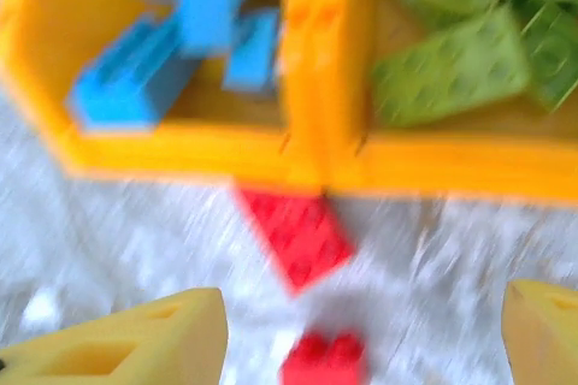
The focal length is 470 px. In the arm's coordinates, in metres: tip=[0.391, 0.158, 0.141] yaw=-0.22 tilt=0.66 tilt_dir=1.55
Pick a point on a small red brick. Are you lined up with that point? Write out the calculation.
Small red brick: pixel (320, 369)
Spot straight below the gripper: (404, 259)
Gap right in the image ≈ -0.032 m
Gap up in the image ≈ -0.040 m
Image right, in the arm's axes = (cos(yaw), sin(yaw)) = (cos(-0.22), sin(-0.22)) = (0.976, -0.218)
Image up, in the arm's axes = (-sin(yaw), cos(yaw)) = (0.218, 0.976)
Move = gap right · image right + gap up · image up = -0.032 · (0.976, -0.218) + (-0.040) · (0.218, 0.976) = (-0.040, -0.032) m
Goal = tip + move = (0.391, 0.158) + (-0.040, -0.032) = (0.351, 0.126) m
Length of the move = √((-0.040)² + (-0.032)²) = 0.051 m
Lined up (within 0.02 m)? 0.051 ≥ 0.02, so no
